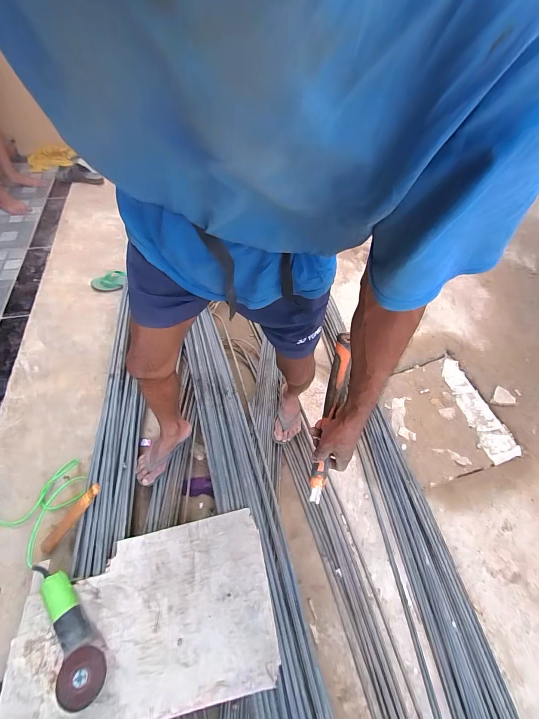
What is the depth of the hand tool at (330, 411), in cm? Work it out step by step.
Opposite edges: (347, 332), (314, 503)
Actual span parallel to the image plane ~ 33.7 cm
Span in pixels = sqrt((347 - 314)**2 + (503 - 332)**2) = 174 px
Focal length ~ 310 px
Distance = focal length * actual span / span in pixels = 310 * 33.7 / 174 = 60.0 cm
